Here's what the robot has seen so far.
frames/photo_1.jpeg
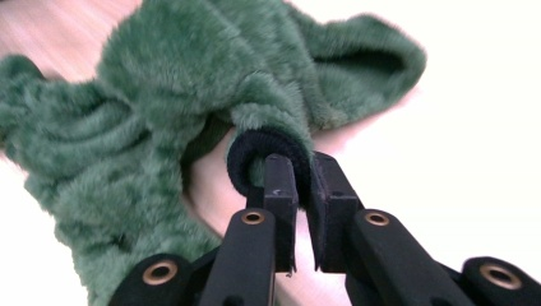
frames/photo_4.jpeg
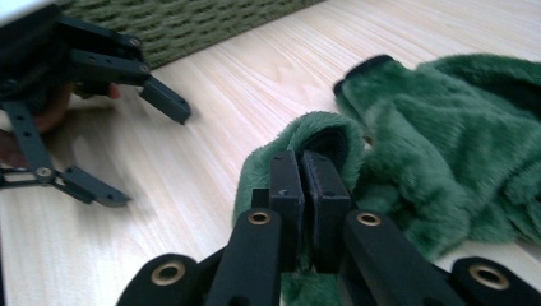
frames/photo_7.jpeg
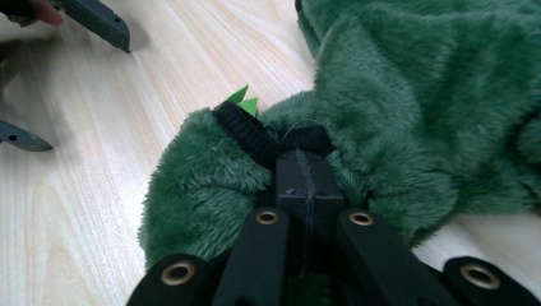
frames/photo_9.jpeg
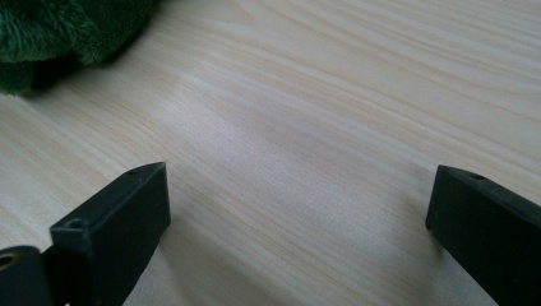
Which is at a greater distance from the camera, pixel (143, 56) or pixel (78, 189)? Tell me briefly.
The farther one is pixel (143, 56).
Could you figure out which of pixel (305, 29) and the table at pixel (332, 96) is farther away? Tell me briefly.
It would be pixel (305, 29).
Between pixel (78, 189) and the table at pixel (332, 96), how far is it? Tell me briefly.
Close to 11.0 cm.
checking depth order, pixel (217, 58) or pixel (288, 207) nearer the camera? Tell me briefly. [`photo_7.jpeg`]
The nearer one is pixel (288, 207).
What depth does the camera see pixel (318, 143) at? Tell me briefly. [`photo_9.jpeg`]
Close to 11.3 cm.
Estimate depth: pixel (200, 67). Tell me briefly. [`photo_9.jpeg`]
Around 13.3 cm.
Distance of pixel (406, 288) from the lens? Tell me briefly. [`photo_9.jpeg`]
Maybe 8.8 cm.
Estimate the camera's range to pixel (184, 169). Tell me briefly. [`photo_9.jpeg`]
The depth is 10.8 cm.
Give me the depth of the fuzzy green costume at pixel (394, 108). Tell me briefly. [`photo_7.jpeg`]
Roughly 10.3 cm.
